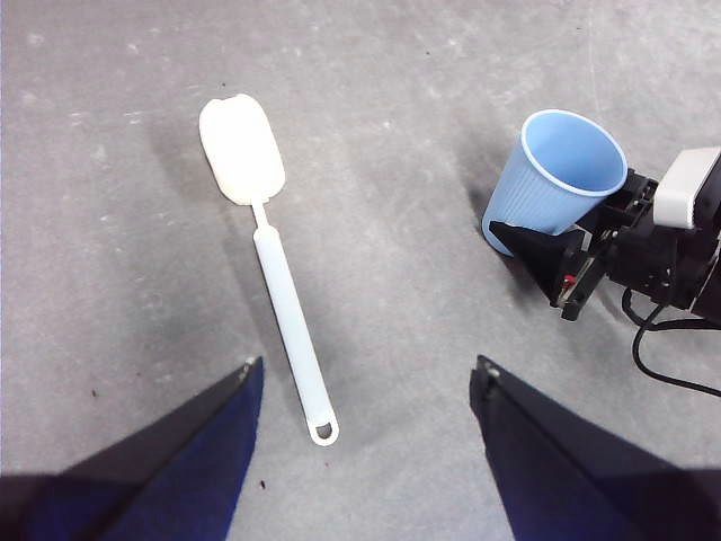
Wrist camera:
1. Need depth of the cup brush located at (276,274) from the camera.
Depth: 37.9 cm.
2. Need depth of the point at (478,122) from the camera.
Depth: 53.8 cm.
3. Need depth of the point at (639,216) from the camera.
Depth: 36.5 cm.
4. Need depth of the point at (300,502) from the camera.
Depth: 33.1 cm.
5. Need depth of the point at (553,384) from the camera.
Depth: 40.9 cm.
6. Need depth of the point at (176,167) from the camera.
Depth: 43.3 cm.
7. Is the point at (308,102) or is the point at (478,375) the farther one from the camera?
The point at (308,102) is further.
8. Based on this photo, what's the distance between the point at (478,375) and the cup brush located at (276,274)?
Somewhere around 28.0 cm.
